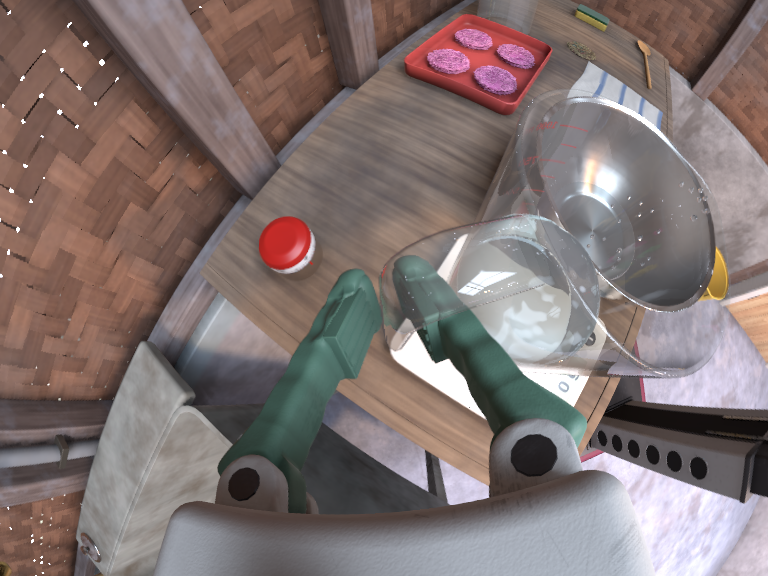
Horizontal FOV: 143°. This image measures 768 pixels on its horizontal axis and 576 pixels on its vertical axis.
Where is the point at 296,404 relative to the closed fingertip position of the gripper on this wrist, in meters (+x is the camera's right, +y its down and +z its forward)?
(-0.027, 0.033, -0.054)

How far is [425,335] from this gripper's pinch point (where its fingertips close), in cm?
4.1

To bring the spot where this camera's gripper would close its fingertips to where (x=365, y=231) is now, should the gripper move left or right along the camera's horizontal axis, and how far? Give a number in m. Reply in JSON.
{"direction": "left", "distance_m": 0.024}

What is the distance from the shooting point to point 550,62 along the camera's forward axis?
433mm

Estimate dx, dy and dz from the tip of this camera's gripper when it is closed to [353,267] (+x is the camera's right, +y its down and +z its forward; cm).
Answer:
(-3.7, -2.5, 22.3)

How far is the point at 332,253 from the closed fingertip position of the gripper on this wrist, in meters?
0.24

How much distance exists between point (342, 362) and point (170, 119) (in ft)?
1.27

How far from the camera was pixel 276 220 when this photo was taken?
1.038 feet

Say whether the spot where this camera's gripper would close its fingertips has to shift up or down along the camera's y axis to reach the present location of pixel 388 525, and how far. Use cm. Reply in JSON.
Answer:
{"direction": "down", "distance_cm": 3.4}

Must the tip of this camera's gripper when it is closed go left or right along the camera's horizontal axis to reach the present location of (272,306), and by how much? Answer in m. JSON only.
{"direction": "left", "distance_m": 0.137}

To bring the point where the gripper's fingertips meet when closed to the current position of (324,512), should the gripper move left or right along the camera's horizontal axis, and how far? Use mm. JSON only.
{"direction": "left", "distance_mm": 66}

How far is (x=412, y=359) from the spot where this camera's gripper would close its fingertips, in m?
0.19

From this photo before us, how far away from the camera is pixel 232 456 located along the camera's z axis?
6.7 centimetres

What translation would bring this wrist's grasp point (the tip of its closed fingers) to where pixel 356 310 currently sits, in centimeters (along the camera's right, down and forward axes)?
(-1.2, 0.7, -2.2)

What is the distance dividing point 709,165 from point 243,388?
6.277 ft

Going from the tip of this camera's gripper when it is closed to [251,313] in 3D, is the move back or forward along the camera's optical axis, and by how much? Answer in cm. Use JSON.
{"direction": "forward", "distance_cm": 22.0}

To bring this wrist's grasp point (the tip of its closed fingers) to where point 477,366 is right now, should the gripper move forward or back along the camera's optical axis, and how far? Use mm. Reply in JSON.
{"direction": "back", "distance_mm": 61}

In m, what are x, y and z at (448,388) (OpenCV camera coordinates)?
(0.067, 0.104, 0.301)

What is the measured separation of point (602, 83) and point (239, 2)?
65.5cm

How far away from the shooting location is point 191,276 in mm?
432
